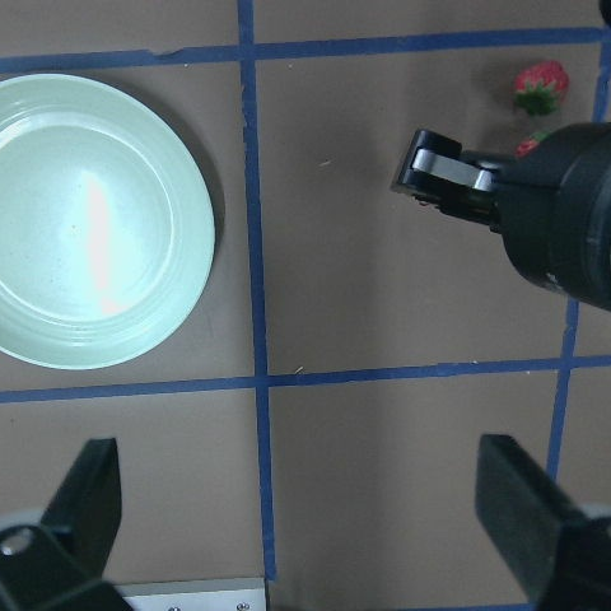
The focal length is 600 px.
For the jaws to reach the strawberry at (542,83), they need to travel one hundred sixty-three millimetres to the right, one hundred twenty-nine millimetres up and two hundred forty-six millimetres forward.
